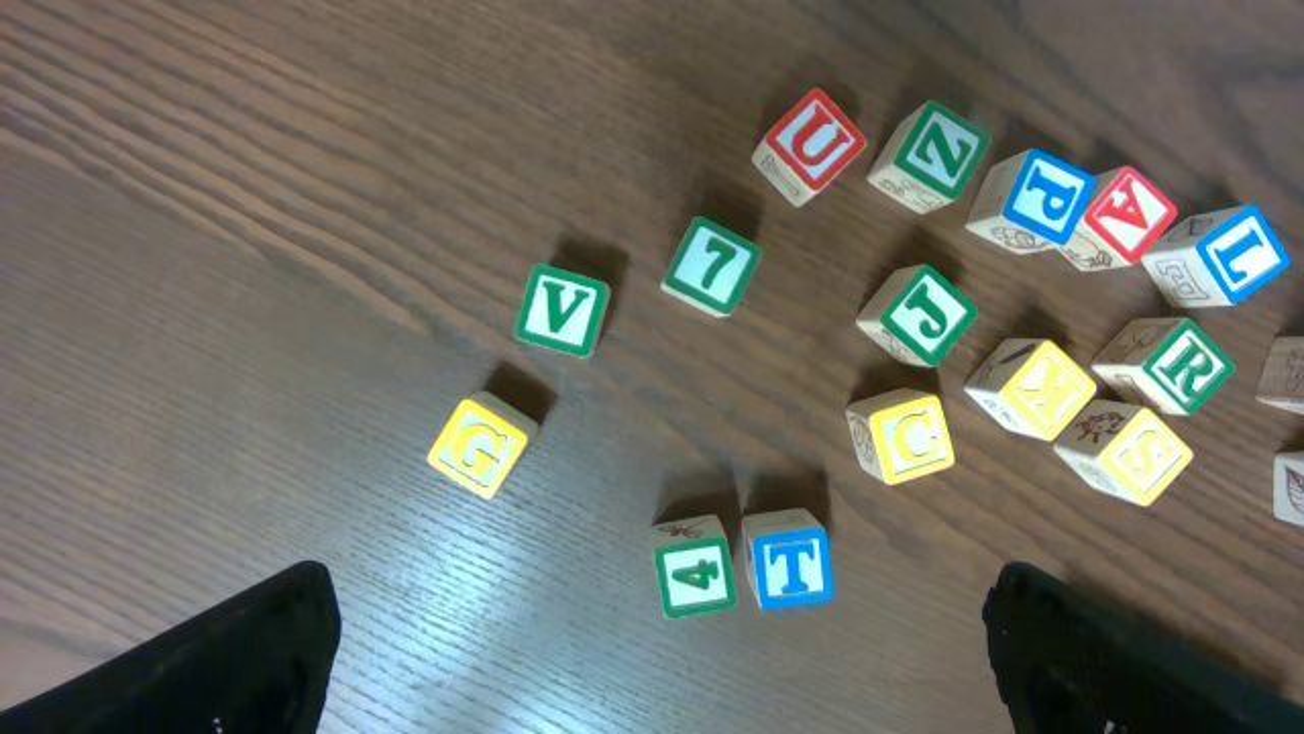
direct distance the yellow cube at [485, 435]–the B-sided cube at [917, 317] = 175 millimeters
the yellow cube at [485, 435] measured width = 30 millimeters
